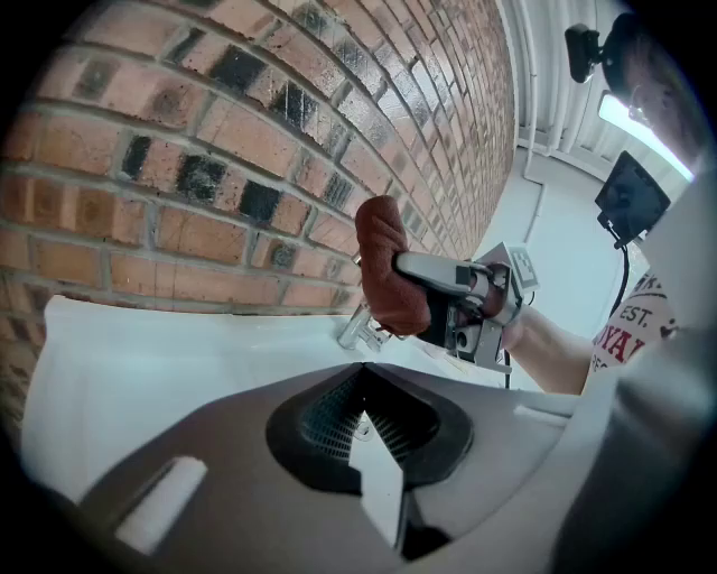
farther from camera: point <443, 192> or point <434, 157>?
Point <443, 192>.
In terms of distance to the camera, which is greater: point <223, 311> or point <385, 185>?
Point <385, 185>.
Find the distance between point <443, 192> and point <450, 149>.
12.8 centimeters.
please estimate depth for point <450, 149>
36.4 centimeters.
